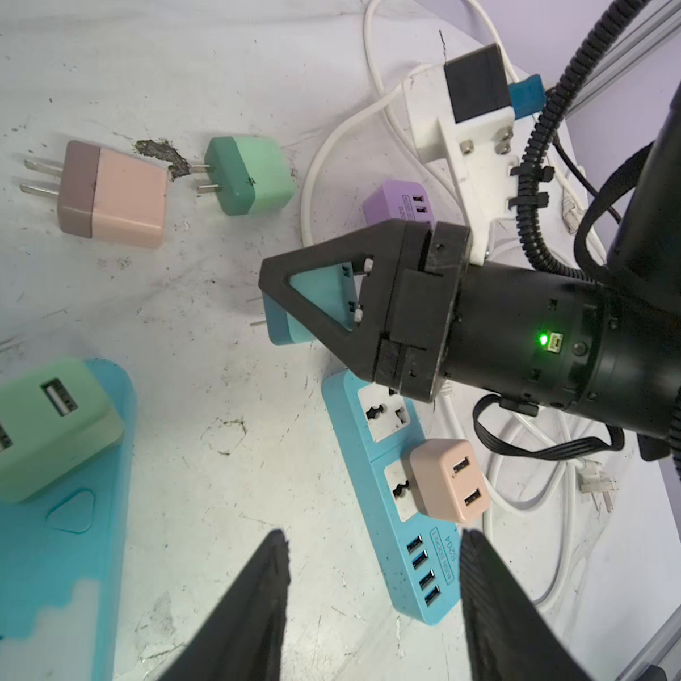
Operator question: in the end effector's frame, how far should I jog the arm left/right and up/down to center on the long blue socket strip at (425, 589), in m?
0.029 meters to the right, 0.155 meters down.
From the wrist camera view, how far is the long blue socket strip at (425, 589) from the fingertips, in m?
0.181 meters.
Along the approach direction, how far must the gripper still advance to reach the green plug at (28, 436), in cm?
3.4 centimeters.
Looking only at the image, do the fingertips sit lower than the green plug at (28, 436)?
Yes.
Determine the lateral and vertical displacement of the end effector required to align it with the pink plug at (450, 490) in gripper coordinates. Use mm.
40 millimeters to the right, 83 millimeters down.
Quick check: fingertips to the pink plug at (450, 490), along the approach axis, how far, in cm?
9.6 centimeters.
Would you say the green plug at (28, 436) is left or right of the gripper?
Left.
